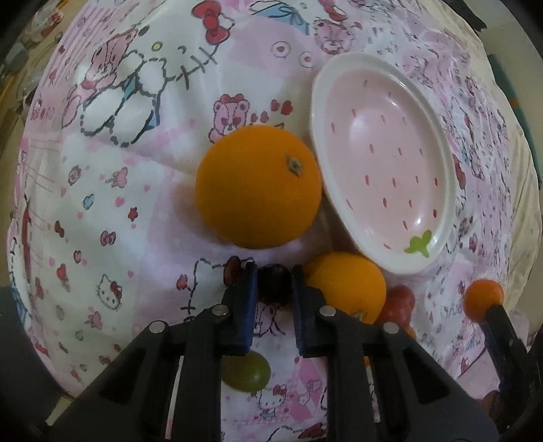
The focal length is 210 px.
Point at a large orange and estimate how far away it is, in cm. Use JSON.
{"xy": [259, 186], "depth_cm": 8.0}
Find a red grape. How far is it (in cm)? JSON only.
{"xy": [400, 301], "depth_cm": 12.6}
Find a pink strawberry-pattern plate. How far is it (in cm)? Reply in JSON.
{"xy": [385, 160], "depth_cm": 16.6}
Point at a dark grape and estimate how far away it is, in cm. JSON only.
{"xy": [274, 281], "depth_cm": 11.0}
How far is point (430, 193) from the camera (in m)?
0.181
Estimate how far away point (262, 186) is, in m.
0.080
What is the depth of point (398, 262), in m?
0.135
